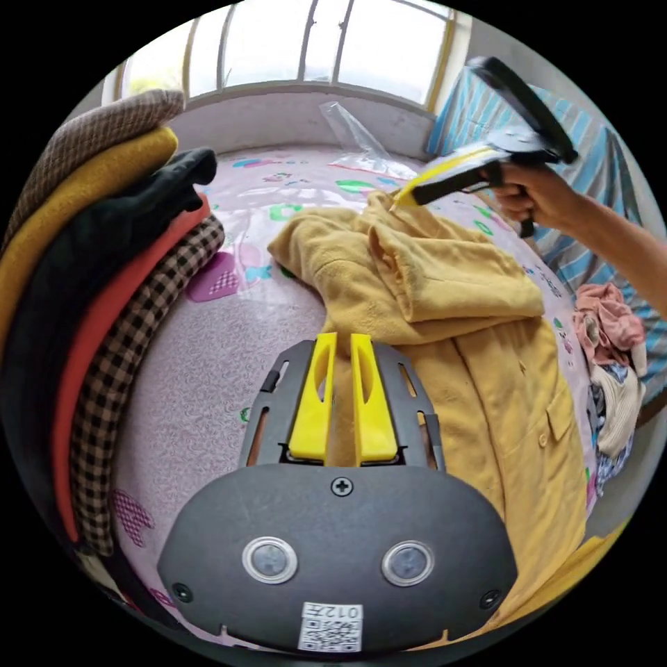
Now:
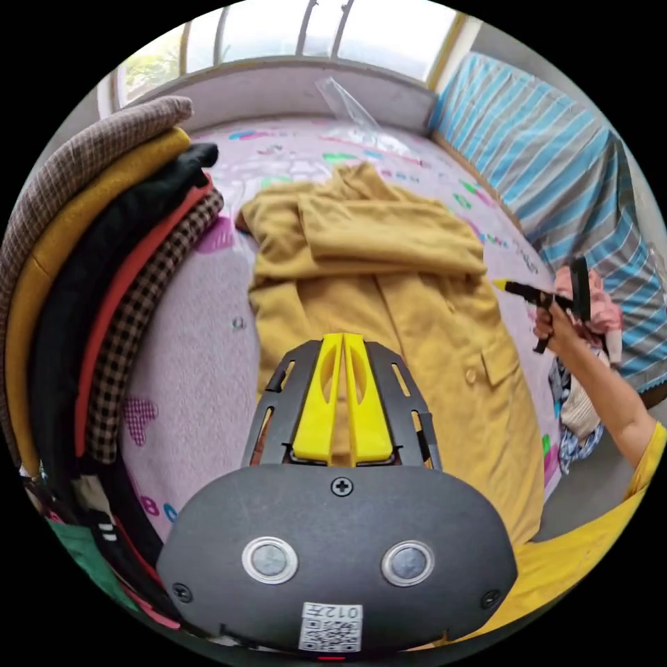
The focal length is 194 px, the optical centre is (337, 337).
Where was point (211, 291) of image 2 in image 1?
[209, 360]
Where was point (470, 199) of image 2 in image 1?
[489, 225]
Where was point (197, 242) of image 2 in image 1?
[189, 286]
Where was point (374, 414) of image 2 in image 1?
moved
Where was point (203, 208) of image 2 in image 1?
[197, 241]
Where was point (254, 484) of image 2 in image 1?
on the gripper
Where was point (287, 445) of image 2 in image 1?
on the gripper
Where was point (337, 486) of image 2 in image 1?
on the gripper
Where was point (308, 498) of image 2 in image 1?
on the gripper
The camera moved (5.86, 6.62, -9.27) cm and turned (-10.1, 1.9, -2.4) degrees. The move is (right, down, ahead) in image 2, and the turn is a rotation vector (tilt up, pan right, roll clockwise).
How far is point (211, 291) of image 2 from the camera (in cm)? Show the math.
Same point in image 1: (209, 360)
Lens distortion: too large to triangulate
Depth by eye ≈ 29.2 cm
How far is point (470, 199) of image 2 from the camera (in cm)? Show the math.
Same point in image 1: (489, 225)
Lens distortion: too large to triangulate
Depth by eye ≈ 63.6 cm
